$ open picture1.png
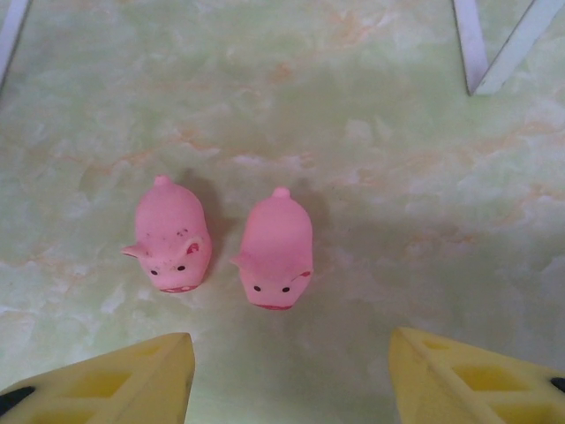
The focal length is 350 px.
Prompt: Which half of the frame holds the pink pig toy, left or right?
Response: left

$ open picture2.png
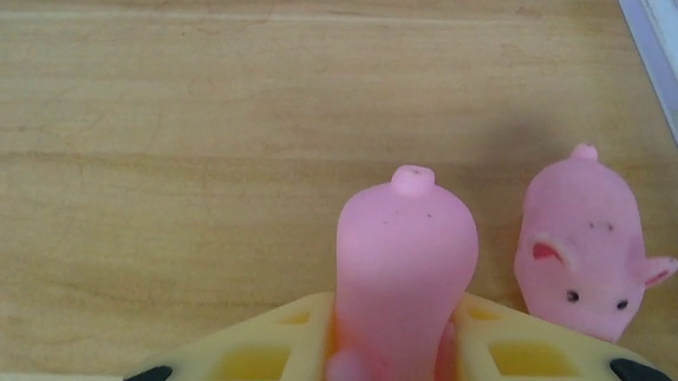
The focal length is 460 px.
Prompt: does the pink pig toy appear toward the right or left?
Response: right

